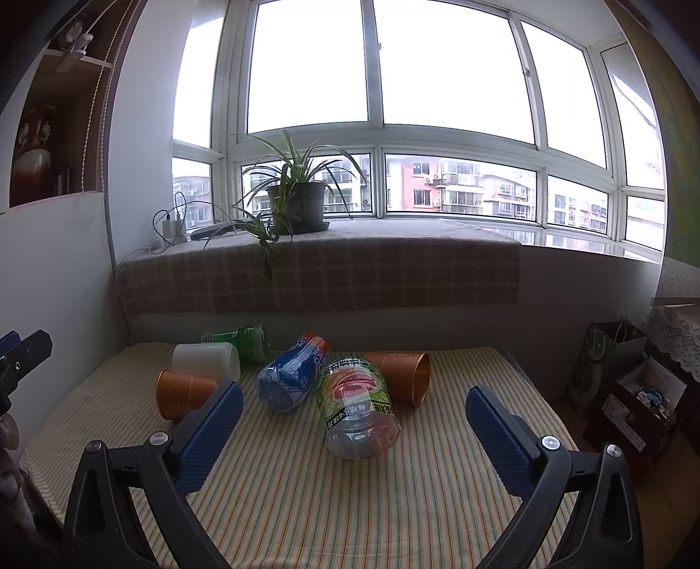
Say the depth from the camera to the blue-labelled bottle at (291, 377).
32.6cm
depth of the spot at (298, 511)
19.9cm
